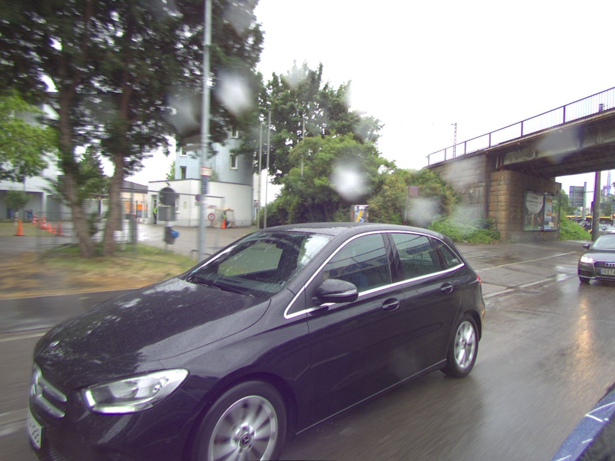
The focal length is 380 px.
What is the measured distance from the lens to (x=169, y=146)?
12.3 meters

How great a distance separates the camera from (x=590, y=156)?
79.6ft

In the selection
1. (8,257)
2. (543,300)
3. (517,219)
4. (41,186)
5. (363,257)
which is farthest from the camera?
(517,219)

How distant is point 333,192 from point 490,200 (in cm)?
1322

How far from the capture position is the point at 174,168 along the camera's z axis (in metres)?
38.5

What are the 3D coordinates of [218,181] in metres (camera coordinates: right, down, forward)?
(-7.45, -3.97, 31.67)

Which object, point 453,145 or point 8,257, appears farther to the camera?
point 453,145

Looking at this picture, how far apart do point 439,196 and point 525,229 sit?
10.7 m

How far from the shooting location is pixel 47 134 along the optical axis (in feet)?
30.0

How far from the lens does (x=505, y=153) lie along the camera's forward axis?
1049 inches

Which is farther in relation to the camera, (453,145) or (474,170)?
(453,145)

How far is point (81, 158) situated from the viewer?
9.19 metres

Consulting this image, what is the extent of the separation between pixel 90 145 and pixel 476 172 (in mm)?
25912

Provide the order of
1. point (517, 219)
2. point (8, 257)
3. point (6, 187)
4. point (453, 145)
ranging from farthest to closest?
point (6, 187), point (453, 145), point (517, 219), point (8, 257)

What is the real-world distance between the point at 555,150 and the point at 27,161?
91.4ft

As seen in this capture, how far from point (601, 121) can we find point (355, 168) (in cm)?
1183

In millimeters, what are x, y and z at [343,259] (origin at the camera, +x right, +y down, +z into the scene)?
(320, 255, 3436)

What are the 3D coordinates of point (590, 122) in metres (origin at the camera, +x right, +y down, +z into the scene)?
(13.74, -5.06, 19.14)

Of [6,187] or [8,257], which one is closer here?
[8,257]

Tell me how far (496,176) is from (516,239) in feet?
14.1

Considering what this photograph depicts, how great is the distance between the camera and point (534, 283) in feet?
34.9

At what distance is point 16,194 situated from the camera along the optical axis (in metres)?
29.0

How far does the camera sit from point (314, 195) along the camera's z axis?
21342 millimetres
